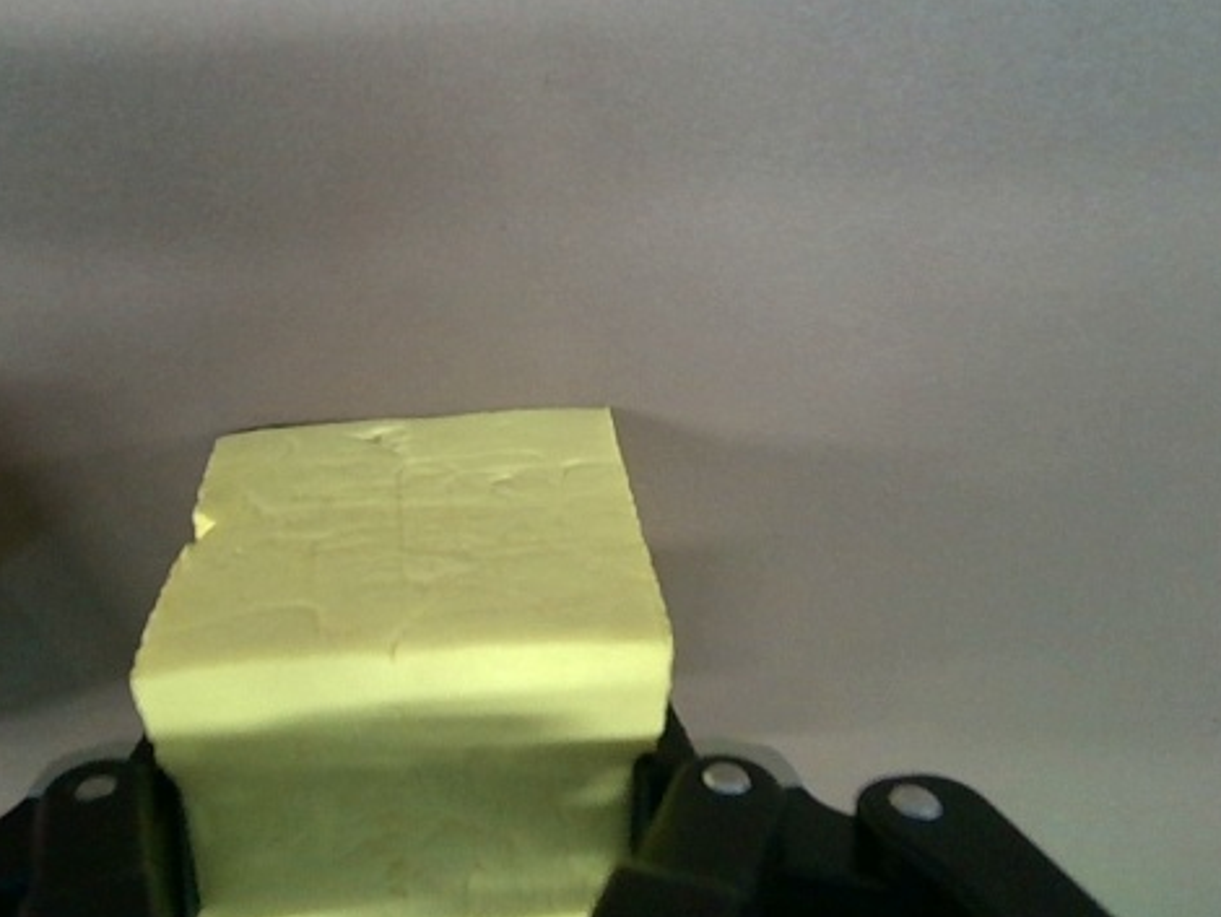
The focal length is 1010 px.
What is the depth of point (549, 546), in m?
0.12
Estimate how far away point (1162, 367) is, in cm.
16.0
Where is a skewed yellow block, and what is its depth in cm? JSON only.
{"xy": [401, 671], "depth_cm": 10.9}
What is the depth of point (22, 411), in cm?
16.5
